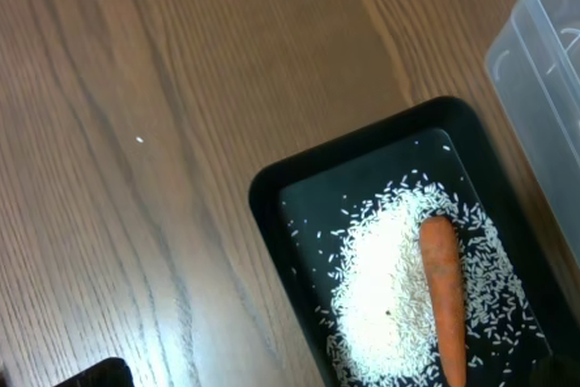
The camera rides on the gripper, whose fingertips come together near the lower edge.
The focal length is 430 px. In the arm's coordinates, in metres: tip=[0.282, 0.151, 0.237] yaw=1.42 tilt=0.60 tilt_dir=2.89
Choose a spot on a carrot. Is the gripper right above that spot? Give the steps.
Carrot: at (439, 242)
Where the gripper would land: (306, 315)
Gap right in the picture ≈ 0.100 m
Gap up in the picture ≈ 0.057 m
Picture right, in the arm's axes = (cos(yaw), sin(yaw)) = (cos(1.42), sin(1.42)) = (0.150, 0.989)
Picture up, in the arm's axes = (-sin(yaw), cos(yaw)) = (-0.989, 0.150)
Move = gap right · picture right + gap up · picture up = 0.100 · (0.150, 0.989) + 0.057 · (-0.989, 0.150) = (-0.041, 0.107) m
Goal = tip + move = (0.282, 0.151) + (-0.041, 0.107) = (0.241, 0.258) m
Distance to move = √((-0.041)² + 0.107²) = 0.115 m
Lined up (within 0.02 m)? 0.115 ≥ 0.02, so no
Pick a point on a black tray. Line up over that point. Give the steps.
Black tray: at (332, 177)
Where the gripper would land: (306, 315)
Gap right in the picture ≈ 0.019 m
Gap up in the picture ≈ 0.113 m
Picture right, in the arm's axes = (cos(yaw), sin(yaw)) = (cos(1.42), sin(1.42)) = (0.150, 0.989)
Picture up, in the arm's axes = (-sin(yaw), cos(yaw)) = (-0.989, 0.150)
Move = gap right · picture right + gap up · picture up = 0.019 · (0.150, 0.989) + 0.113 · (-0.989, 0.150) = (-0.109, 0.036) m
Goal = tip + move = (0.282, 0.151) + (-0.109, 0.036) = (0.173, 0.187) m
Distance to move = √((-0.109)² + 0.036²) = 0.115 m
Lined up to begin with (within 0.02 m)? 0.115 ≥ 0.02, so no
